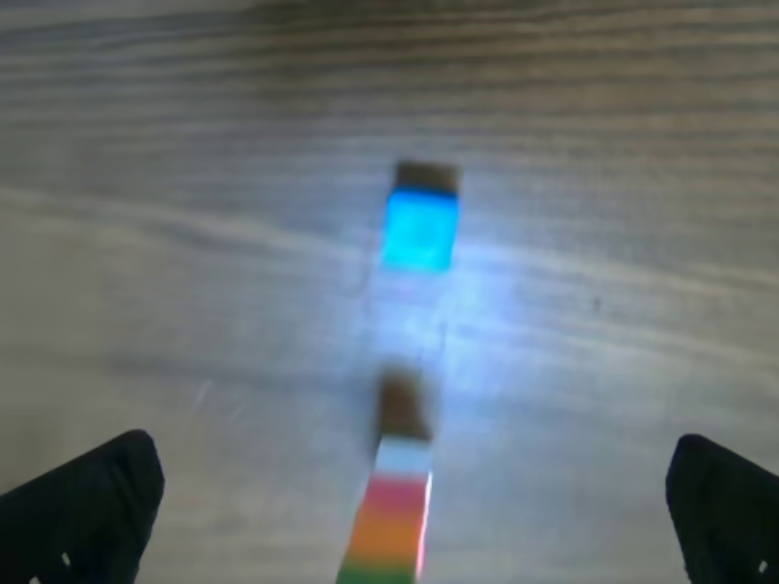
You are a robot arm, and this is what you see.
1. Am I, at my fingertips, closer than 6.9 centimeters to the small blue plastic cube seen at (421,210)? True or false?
false
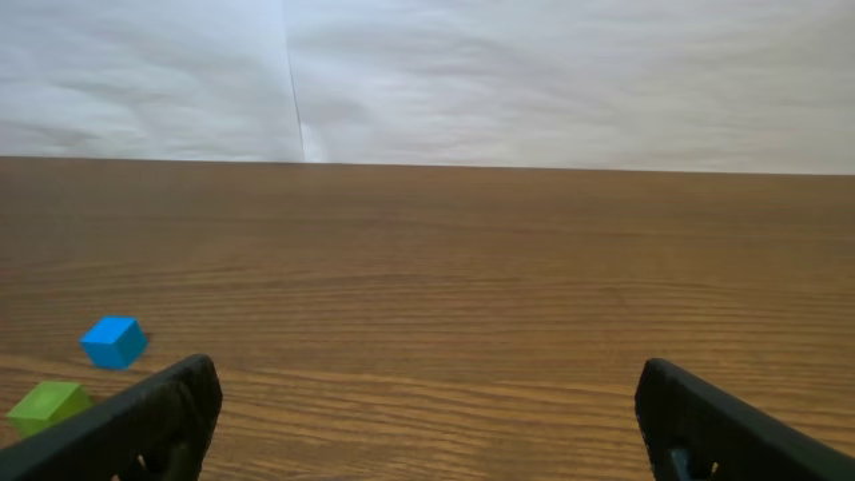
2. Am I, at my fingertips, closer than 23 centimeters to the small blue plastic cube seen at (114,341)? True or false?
false
